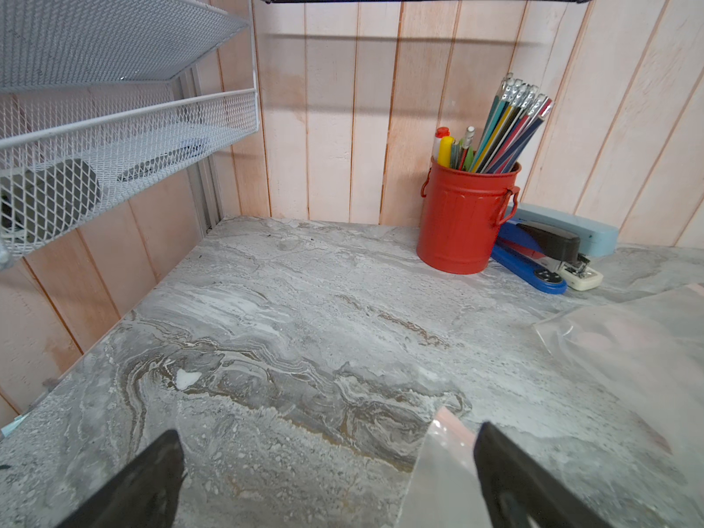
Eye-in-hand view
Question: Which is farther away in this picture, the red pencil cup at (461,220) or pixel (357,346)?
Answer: Looks like the red pencil cup at (461,220).

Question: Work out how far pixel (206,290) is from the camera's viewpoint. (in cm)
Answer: It's 32 centimetres away.

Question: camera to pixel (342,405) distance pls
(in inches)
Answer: It's roughly 9 inches from the lens.

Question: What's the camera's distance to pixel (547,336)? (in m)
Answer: Depth: 0.29 metres.

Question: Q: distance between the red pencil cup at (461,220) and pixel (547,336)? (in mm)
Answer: Approximately 130 millimetres.

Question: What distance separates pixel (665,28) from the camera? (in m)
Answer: Maybe 0.35 metres.

